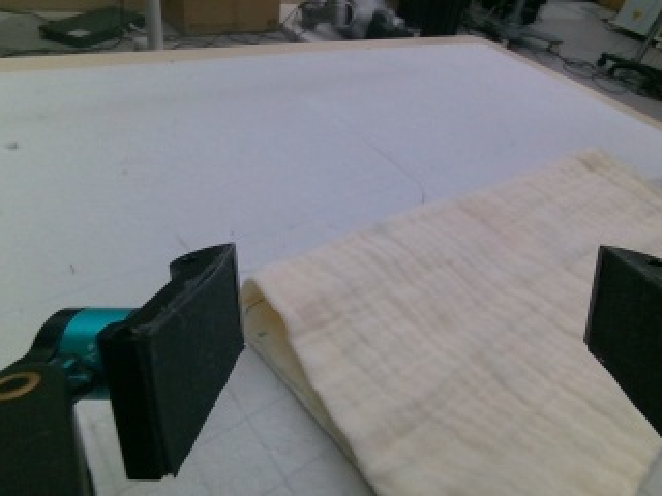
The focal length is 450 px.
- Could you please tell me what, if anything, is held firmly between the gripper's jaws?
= Nothing; the jaws are open
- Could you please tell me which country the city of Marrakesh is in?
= Morocco
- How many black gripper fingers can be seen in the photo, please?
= There are two black gripper fingers in view.
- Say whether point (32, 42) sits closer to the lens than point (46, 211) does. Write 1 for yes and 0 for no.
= 0
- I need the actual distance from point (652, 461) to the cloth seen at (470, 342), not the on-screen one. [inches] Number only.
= 3.1
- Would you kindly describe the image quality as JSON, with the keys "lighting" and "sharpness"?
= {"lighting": "fairly even indoor light", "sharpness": "slightly soft and grainy"}
